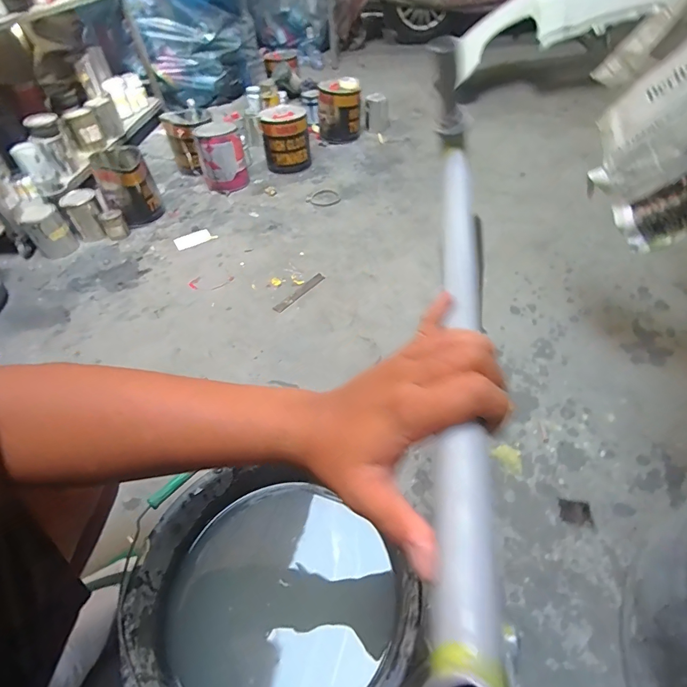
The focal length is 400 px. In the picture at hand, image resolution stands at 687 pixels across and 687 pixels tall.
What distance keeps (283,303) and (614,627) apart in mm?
890

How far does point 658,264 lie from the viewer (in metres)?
1.094

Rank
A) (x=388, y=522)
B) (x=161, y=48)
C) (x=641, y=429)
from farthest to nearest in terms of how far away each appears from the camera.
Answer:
(x=161, y=48) > (x=641, y=429) > (x=388, y=522)

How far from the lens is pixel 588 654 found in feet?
1.765

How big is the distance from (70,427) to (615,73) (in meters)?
0.897

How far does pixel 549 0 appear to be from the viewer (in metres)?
1.851

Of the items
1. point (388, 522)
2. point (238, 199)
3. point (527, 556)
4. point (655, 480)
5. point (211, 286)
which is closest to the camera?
point (388, 522)

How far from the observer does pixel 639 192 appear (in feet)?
2.287

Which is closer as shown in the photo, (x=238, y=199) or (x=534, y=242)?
(x=534, y=242)

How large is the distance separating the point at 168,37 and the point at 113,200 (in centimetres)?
117.6

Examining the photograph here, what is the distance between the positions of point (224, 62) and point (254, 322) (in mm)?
1770

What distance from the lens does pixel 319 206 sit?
139.5cm

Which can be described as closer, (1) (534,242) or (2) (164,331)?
(2) (164,331)

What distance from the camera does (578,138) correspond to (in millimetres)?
1443

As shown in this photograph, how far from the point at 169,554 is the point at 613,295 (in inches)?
42.79

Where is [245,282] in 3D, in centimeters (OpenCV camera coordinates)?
(-27.5, -17.1, 113.0)

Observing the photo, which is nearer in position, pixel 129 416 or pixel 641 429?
pixel 129 416

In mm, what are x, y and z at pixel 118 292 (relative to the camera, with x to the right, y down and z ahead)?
(-641, -146, 1145)

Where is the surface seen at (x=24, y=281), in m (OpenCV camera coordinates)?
(-0.997, -0.194, 1.260)

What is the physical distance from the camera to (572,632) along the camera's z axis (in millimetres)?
548

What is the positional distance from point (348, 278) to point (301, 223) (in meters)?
0.341

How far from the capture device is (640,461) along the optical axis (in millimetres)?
716

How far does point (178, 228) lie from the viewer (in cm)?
136.9
